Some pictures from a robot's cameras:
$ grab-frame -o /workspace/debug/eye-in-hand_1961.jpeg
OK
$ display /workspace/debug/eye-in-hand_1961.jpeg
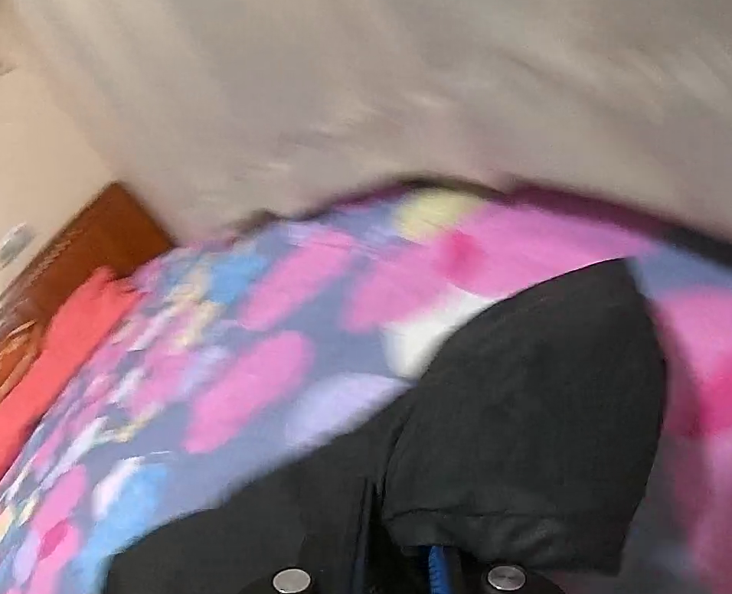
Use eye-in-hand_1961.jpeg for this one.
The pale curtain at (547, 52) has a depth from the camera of 193 millimeters.
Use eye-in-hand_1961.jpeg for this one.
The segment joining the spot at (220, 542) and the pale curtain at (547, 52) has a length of 257 millimeters.
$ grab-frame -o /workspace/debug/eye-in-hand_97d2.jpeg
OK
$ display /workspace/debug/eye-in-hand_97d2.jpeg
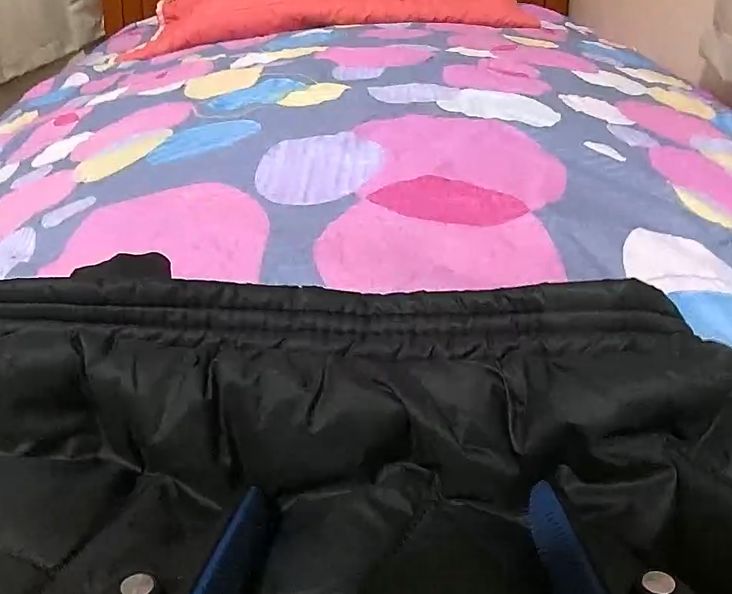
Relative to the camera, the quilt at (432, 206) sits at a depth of 245 millimeters.
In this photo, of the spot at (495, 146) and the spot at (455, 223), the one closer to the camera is the spot at (455, 223).
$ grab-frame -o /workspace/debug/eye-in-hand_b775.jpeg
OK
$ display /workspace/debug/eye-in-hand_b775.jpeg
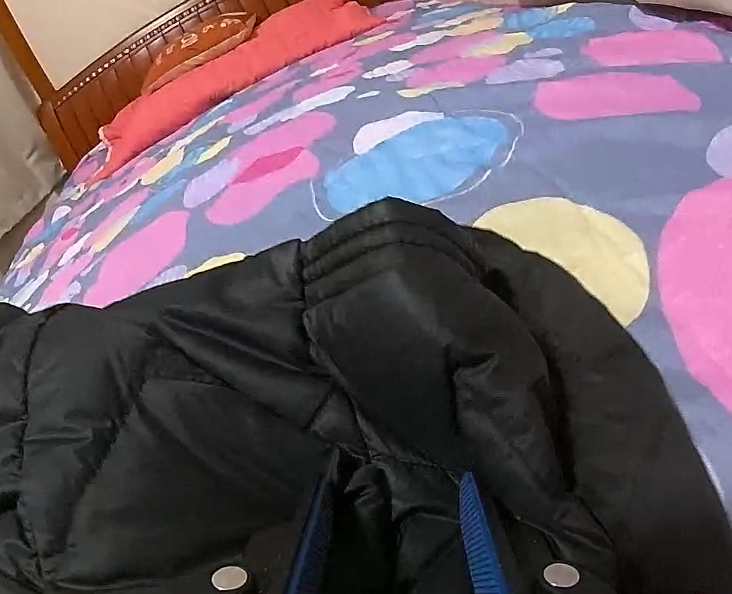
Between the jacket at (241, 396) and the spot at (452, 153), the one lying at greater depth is the spot at (452, 153).
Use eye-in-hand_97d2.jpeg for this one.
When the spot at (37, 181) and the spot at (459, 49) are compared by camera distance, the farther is the spot at (459, 49).
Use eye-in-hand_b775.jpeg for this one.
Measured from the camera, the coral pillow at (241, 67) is 1148 millimeters away.
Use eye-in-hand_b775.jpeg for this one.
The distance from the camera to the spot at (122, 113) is 1417 millimeters.
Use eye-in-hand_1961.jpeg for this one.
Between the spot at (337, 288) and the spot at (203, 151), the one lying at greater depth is the spot at (203, 151).
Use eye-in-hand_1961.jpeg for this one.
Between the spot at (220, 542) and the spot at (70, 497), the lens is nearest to the spot at (220, 542).
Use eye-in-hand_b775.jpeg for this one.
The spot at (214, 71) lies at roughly 1167 millimeters from the camera.
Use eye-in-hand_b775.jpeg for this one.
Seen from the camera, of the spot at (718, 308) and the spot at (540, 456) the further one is the spot at (718, 308).
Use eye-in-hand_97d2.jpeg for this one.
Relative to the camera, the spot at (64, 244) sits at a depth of 260 millimeters.
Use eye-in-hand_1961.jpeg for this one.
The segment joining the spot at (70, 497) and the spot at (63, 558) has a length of 115 millimeters.
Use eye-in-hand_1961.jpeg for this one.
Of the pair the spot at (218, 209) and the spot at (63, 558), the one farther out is the spot at (218, 209).
